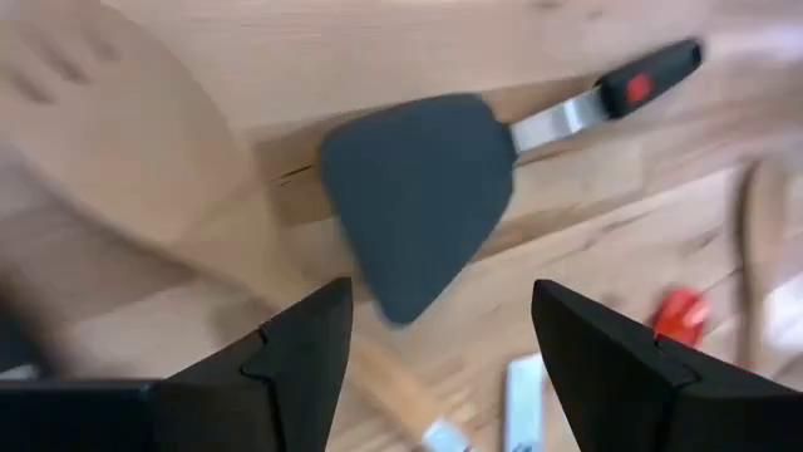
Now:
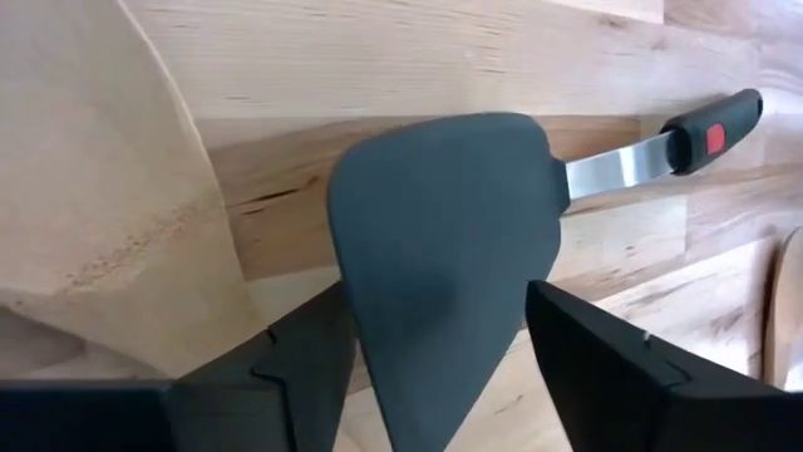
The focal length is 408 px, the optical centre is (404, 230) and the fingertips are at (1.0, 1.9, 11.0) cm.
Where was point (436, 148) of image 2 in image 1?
[395, 128]
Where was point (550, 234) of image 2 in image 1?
[498, 180]
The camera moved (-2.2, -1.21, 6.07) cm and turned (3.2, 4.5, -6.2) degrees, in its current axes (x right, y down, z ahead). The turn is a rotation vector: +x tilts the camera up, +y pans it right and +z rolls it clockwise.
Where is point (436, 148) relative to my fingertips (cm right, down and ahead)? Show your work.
Same point in image 1: (395, 128)
Lens distortion: small
Corrected for the turn = (395, 128) rotated by (-3.2, -4.5, 6.2) degrees = (373, 149)
Parallax in x = 373 - 436 = -63 px
Pixels from centre = 373 - 404 = -31 px
Depth = (focal length * move right - pixels from centre * move ahead) / parallax = (408 * (-2.2) - (-31) * 6.07) / (-63) = (-897.6 - (-188.17)) / (-63) = -709.43 / (-63) = 11.3 cm
Right of the camera = (x - centre x) * depth / focal length = (436 - 404) * 11.3 / 408 = 0.9 cm
Down from the camera = (y - centre y) * depth / focal length = (148 - 230) * 11.3 / 408 = -2.3 cm
Offset = (right, down, depth) - fingertips = (0.9, -2.3, 11.3) - (1.0, 1.9, 11.0) = (-0.1, -4.2, 0.3) cm
If I closed now, would that point be between the fingertips? no
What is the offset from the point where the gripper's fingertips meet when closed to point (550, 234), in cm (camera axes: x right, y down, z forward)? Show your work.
Same point in image 1: (498, 180)
Lens distortion: small
Corrected for the turn = (498, 180) rotated by (-3.2, -4.5, 6.2) degrees = (468, 212)
Parallax in x = 468 - 550 = -82 px
Pixels from centre = 468 - 404 = 64 px
Depth = (focal length * move right - pixels from centre * move ahead) / parallax = (408 * (-2.2) - 64 * 6.07) / (-82) = (-897.6 - 388.48) / (-82) = -1286.08 / (-82) = 15.7 cm
Right of the camera = (x - centre x) * depth / focal length = (550 - 404) * 15.7 / 408 = 5.6 cm
Down from the camera = (y - centre y) * depth / focal length = (234 - 230) * 15.7 / 408 = 0.2 cm
Offset = (right, down, depth) - fingertips = (5.6, 0.2, 15.7) - (1.0, 1.9, 11.0) = (4.6, -1.7, 4.7) cm
If I closed now, would that point be between the fingertips? no
